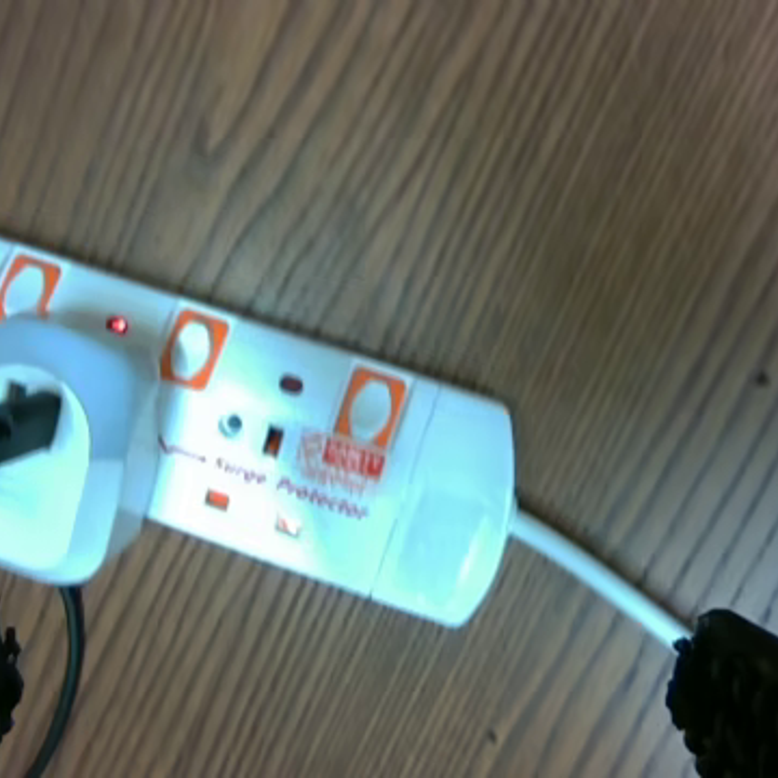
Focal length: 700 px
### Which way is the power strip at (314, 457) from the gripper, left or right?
Left, judging by the image.

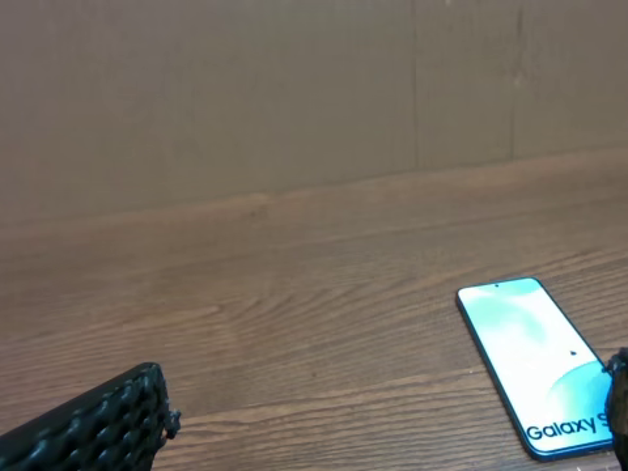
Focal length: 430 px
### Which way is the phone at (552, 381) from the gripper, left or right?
Right, judging by the image.

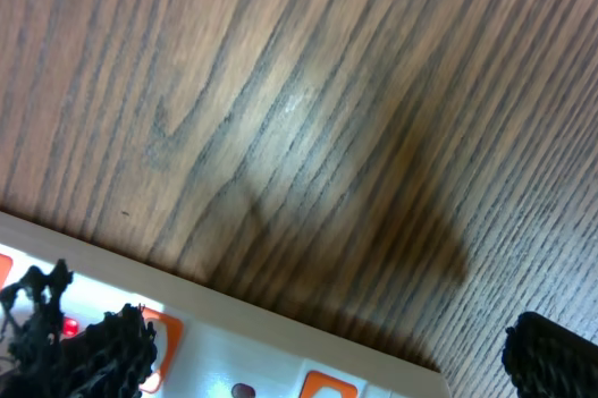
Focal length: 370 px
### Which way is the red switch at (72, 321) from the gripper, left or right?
Left, judging by the image.

